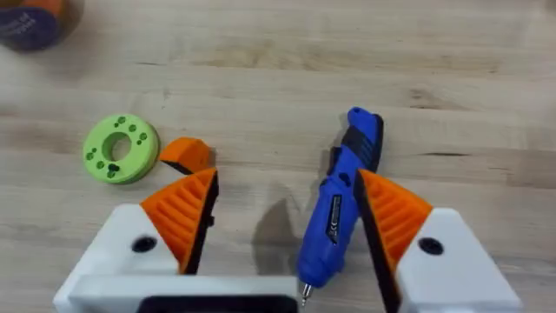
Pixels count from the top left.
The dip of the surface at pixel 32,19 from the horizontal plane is 87 deg.
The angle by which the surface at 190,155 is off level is 77 deg.
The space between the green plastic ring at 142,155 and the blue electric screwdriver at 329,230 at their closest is 19.7 cm.
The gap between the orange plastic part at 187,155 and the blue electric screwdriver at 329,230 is 13.0 cm.
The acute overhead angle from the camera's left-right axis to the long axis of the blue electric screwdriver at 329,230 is 66 deg.
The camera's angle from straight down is 14 deg.
